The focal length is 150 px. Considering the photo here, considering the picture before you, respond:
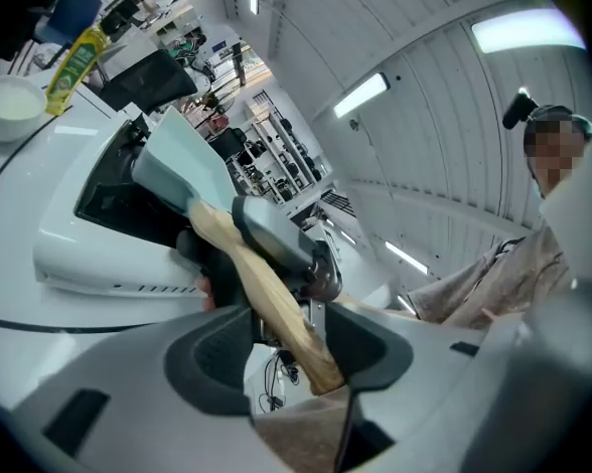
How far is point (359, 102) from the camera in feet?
4.67

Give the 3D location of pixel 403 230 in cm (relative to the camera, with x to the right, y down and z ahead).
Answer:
(236.1, -10.9, 299.3)

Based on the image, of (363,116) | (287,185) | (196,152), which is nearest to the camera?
(196,152)

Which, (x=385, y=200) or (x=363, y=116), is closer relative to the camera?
(x=363, y=116)

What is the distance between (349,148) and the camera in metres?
2.94

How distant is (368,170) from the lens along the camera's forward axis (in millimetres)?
2869

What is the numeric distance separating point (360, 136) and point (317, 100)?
3.977ft

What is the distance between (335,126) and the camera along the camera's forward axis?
2749 millimetres

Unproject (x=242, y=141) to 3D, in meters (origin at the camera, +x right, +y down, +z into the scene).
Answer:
(-0.930, -1.674, 2.301)

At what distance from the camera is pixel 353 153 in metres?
2.93

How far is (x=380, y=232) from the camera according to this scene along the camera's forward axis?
13.500 ft

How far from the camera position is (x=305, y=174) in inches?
129.15

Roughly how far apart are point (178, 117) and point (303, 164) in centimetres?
321.2

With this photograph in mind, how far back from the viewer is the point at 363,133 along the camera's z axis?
2228 mm

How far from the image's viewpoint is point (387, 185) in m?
2.58

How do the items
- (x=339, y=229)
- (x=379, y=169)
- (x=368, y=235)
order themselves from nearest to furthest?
(x=379, y=169) → (x=368, y=235) → (x=339, y=229)

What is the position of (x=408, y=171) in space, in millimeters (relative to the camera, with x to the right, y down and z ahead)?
(1741, -984, 1954)

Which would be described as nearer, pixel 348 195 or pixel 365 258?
pixel 348 195

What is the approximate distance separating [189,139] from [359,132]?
299.8 centimetres

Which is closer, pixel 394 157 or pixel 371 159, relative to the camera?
pixel 394 157

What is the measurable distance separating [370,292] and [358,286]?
15.70 inches

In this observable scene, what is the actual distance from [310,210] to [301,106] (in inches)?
149.11

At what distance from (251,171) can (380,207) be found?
3.08 metres
